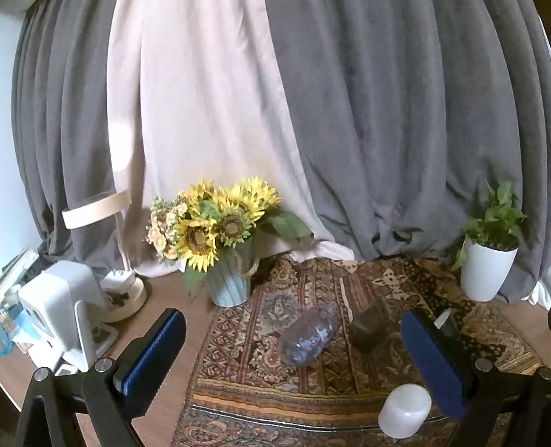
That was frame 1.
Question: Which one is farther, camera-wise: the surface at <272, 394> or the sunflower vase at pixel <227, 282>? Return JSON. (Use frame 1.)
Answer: {"value": "sunflower vase at pixel <227, 282>"}

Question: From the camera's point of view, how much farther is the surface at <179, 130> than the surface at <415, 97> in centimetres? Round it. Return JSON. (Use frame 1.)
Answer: {"value_cm": 12}

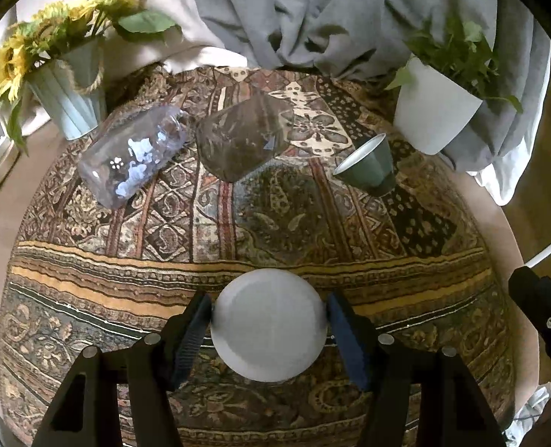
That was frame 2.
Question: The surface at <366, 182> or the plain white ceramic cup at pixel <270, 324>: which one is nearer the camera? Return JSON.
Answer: {"value": "plain white ceramic cup at pixel <270, 324>"}

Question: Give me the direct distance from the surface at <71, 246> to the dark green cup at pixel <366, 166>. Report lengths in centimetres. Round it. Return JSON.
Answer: {"value_cm": 31}

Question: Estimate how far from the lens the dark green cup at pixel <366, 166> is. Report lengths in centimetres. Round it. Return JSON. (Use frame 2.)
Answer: {"value_cm": 21}

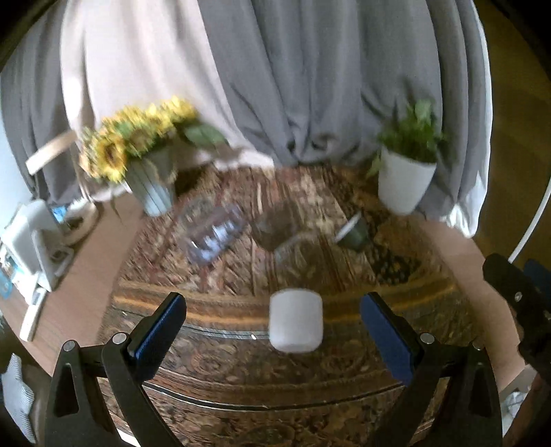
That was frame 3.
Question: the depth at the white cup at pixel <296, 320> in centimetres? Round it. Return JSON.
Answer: {"value_cm": 22}

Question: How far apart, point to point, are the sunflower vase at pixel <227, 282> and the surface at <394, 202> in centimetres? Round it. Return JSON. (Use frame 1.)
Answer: {"value_cm": 42}

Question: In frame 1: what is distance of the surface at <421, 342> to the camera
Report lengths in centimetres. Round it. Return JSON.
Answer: {"value_cm": 8}

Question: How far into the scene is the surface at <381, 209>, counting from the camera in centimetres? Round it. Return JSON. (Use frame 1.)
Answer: {"value_cm": 58}

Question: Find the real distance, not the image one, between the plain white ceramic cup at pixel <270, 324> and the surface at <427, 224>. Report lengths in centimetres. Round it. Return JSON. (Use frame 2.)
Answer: {"value_cm": 24}

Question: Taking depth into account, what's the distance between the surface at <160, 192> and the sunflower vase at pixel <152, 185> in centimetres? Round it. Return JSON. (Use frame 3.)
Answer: {"value_cm": 3}

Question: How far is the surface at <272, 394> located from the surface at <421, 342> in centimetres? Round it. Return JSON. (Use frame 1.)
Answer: {"value_cm": 35}

